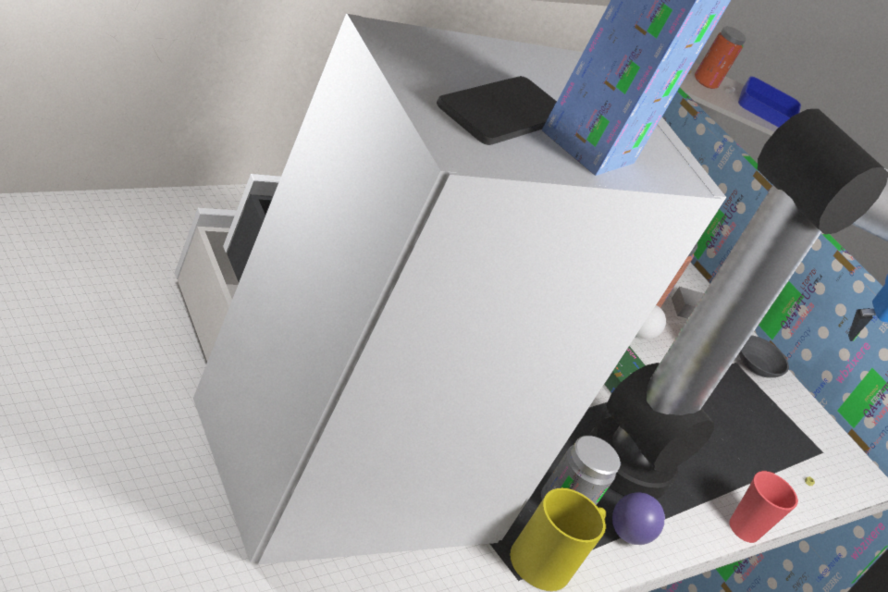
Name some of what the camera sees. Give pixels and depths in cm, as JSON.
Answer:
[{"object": "jar", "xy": [585, 469], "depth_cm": 161.2}, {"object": "cup", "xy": [762, 506], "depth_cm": 173.7}]

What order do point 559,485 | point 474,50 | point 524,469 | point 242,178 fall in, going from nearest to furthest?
point 474,50 < point 524,469 < point 559,485 < point 242,178

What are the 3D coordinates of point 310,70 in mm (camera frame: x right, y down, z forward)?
(-190, -321, 1858)

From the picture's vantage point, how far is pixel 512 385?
4.493 feet

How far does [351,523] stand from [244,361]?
21.5 cm

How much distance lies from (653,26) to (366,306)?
36.2cm

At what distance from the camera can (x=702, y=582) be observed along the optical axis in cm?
245.1

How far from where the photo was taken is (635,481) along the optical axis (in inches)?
68.21

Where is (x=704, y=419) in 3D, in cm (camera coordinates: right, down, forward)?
(33.8, 16.0, 169.6)

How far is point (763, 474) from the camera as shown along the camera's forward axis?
1777mm

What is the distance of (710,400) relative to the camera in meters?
2.004

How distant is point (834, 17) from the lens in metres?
3.818

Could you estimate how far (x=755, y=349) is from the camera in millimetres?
2151

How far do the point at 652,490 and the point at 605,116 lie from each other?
2.328ft

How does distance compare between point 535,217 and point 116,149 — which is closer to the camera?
point 535,217

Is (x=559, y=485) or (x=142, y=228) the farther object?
(x=142, y=228)

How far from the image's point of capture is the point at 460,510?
1505 millimetres

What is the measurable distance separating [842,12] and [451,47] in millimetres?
2820
